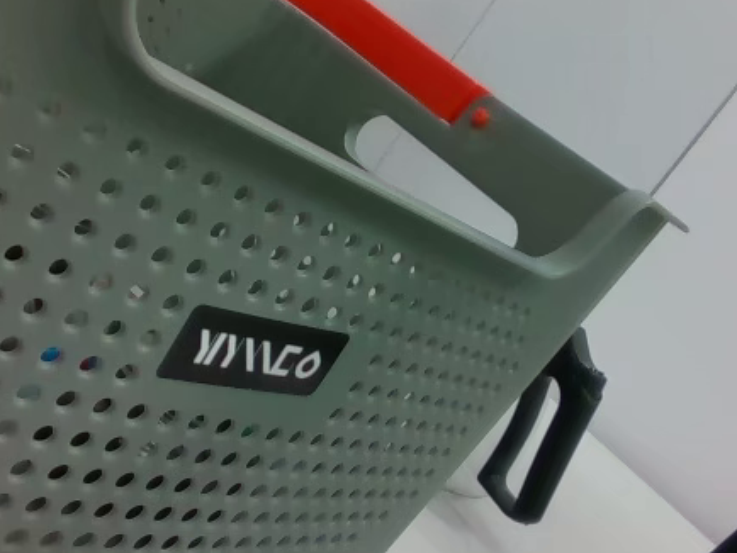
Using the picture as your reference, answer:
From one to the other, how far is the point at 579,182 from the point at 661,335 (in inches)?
22.12

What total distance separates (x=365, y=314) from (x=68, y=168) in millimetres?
105

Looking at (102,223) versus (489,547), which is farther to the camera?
(489,547)

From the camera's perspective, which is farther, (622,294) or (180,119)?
(622,294)

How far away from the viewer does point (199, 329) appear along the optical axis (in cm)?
24.3

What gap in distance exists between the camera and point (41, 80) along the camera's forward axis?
18.4cm

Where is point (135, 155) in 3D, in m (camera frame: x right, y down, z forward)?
(-0.046, -0.024, 0.204)

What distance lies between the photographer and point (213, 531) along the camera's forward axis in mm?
298

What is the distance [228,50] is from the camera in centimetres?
50.4

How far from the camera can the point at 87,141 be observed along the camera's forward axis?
0.643ft

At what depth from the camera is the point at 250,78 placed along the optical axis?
0.511m

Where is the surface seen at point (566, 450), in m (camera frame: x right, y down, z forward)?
(0.104, 0.091, 0.545)

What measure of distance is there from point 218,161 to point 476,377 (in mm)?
160

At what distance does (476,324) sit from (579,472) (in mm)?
526

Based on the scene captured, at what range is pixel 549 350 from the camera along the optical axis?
1.222ft

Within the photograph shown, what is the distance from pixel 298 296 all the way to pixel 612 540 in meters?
0.513

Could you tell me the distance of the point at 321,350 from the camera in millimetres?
278

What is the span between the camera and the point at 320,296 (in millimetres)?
263

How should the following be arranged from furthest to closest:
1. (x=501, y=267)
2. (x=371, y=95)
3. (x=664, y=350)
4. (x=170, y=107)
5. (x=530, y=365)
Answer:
(x=664, y=350)
(x=371, y=95)
(x=530, y=365)
(x=501, y=267)
(x=170, y=107)

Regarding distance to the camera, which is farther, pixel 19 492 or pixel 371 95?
pixel 371 95

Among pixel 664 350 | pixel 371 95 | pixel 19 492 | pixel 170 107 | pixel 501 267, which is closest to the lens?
pixel 170 107

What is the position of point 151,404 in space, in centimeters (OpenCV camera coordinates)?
(-5.2, 3.1, 24.9)

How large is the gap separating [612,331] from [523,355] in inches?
25.06
